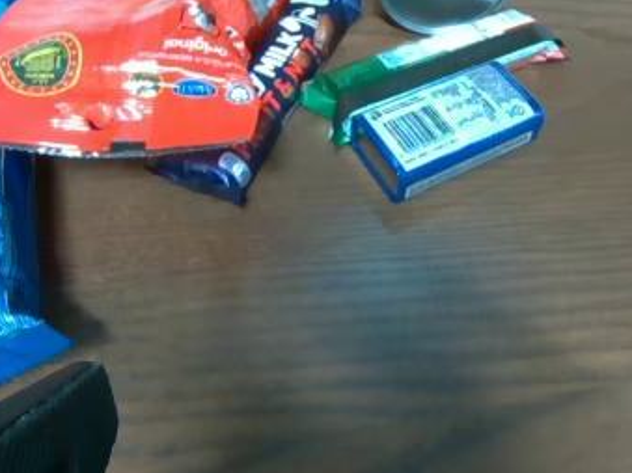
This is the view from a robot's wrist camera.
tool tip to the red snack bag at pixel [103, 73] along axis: 5.5 in
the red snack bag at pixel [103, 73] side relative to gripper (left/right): left
